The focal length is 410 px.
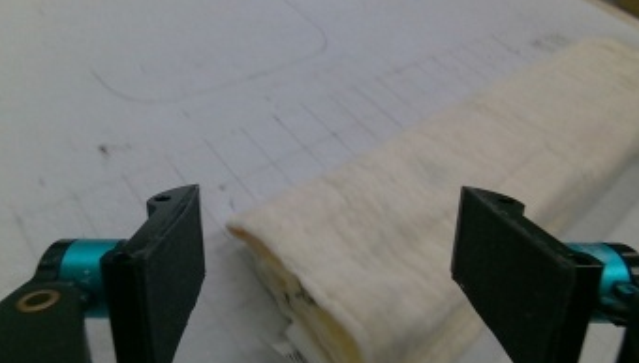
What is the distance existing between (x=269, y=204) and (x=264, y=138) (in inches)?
2.42

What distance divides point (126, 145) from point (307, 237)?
0.309 feet

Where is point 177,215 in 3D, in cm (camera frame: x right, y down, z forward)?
(-3.1, 0.7, 8.5)

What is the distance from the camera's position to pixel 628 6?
2.562m

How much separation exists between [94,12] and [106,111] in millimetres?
86

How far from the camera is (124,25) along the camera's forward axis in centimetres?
22.7

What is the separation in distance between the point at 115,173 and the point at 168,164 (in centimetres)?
2.1

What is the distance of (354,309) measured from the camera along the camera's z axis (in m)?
0.118

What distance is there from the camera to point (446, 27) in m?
0.327

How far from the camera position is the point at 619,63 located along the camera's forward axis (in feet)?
0.907

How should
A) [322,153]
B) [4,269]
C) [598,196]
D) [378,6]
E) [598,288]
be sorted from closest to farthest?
1. [598,288]
2. [4,269]
3. [322,153]
4. [598,196]
5. [378,6]

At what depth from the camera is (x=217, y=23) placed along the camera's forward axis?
251 mm

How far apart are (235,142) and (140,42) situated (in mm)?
89

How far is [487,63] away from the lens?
11.93 inches

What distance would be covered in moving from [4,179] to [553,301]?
17.8 centimetres

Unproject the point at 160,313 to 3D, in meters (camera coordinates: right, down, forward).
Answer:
(-0.029, 0.024, 0.070)

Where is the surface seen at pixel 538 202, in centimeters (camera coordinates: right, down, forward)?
(9.1, 0.9, 17.7)

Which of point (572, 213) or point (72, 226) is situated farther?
point (572, 213)

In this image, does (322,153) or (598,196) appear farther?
(598,196)

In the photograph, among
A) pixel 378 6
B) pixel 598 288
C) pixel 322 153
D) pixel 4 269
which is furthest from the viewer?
pixel 378 6

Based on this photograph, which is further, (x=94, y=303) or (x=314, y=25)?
(x=314, y=25)

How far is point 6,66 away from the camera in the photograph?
184mm

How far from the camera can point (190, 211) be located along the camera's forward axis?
0.300ft
